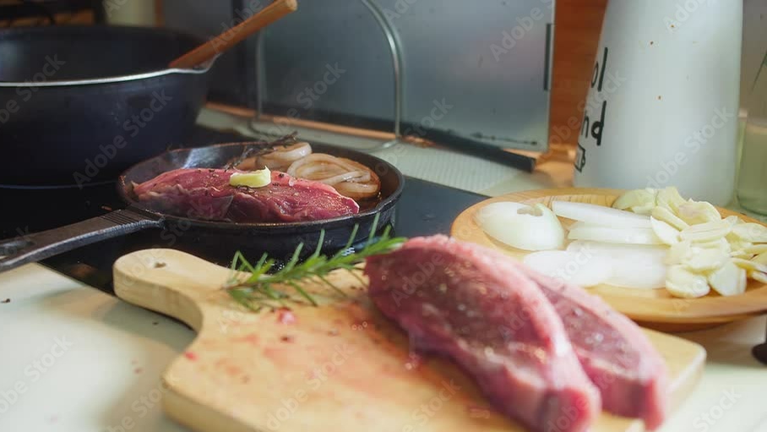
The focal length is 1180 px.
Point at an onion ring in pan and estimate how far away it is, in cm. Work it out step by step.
Location: (338, 174)
Edges: (292, 162), (379, 187)
Apparent size = √((379 - 292)² + (187 - 162)²) = 91 px
Real size ≈ 7.1 cm
Distance = focal length × real size / apparent size = 1180 × 7.1 / 91 = 92.1 cm
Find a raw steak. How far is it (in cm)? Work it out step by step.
Location: (488, 330)
Edges: (394, 251), (593, 420)
Apparent size = √((593 - 394)² + (420 - 251)²) = 261 px
Real size ≈ 13.9 cm
Distance = focal length × real size / apparent size = 1180 × 13.9 / 261 = 62.8 cm
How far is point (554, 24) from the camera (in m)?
1.015
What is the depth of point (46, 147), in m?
0.943
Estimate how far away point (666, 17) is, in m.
0.843
